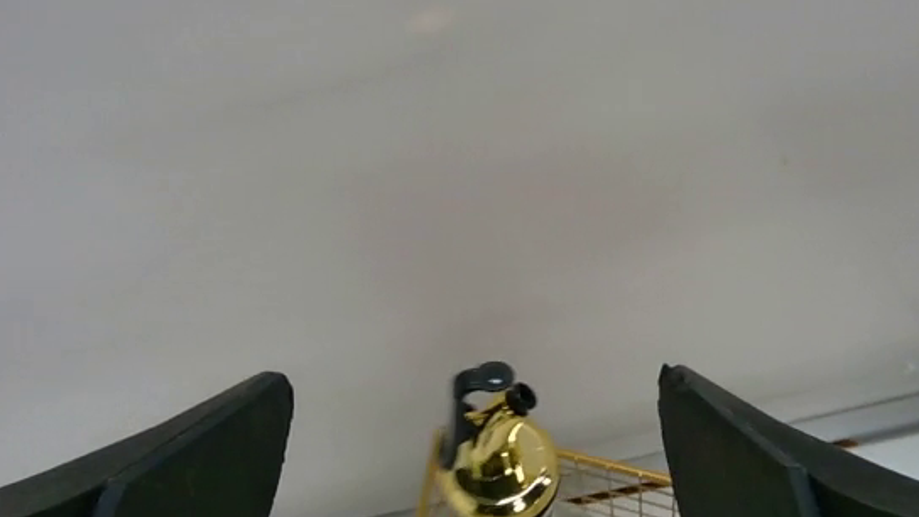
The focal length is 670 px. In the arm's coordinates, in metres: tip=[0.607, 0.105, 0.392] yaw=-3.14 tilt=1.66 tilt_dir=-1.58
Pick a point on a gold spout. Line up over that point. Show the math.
Gold spout: at (502, 472)
Spot straight below the gripper: (511, 489)
Offset right in the image ≈ -0.002 m
Offset up in the image ≈ 0.004 m
Image right, in the arm's axes = (cos(yaw), sin(yaw)) = (cos(-3.14), sin(-3.14)) = (-1.000, -0.002)
Image up, in the arm's axes = (-sin(yaw), cos(yaw)) = (0.002, -1.000)
Move = offset right × image right + offset up × image up = -0.002 × (-1.000, -0.002) + 0.004 × (0.002, -1.000) = (0.002, -0.004) m
New position = tip + move = (0.607, 0.105) + (0.002, -0.004) = (0.609, 0.101) m
Distance to move = √(0.002² + (-0.004)²) = 0.004 m
Lined up before the move (within 0.02 m)? 0.004 < 0.02, so yes
